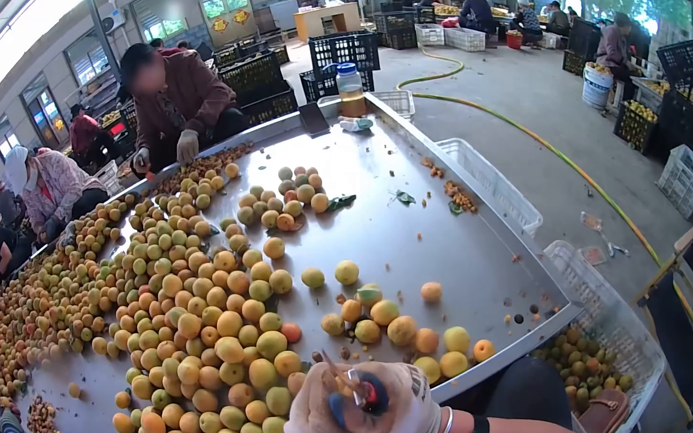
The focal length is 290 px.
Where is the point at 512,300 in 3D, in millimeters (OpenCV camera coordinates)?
(304, 147, 457)

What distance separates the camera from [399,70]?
233.0 cm

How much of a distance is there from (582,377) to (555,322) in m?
0.394

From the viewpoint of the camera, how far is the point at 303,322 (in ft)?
1.695

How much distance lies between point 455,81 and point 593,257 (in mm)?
1685

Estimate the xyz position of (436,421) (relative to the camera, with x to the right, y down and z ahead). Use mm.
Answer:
(95, 211, 239)

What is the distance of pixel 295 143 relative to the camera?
0.986 m

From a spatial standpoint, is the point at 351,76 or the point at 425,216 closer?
the point at 425,216

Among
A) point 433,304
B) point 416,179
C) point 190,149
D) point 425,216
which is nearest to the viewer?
point 433,304

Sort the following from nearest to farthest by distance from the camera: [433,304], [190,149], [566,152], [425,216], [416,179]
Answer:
[433,304]
[425,216]
[416,179]
[190,149]
[566,152]

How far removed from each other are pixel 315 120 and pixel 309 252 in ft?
1.890

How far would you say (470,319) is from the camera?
1.481ft

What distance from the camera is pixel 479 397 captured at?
0.336m

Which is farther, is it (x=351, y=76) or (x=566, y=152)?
(x=566, y=152)

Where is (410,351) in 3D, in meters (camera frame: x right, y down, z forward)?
(0.105, 0.218, 0.432)

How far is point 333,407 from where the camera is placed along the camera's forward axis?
22.3cm

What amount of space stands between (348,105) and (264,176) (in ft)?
1.378

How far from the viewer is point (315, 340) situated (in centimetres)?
47.9

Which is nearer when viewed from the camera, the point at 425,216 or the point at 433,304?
the point at 433,304

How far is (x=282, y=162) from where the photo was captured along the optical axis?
2.928ft

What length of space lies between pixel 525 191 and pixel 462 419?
112.8 cm

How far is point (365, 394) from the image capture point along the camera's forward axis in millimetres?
219

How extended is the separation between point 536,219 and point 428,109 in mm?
1222
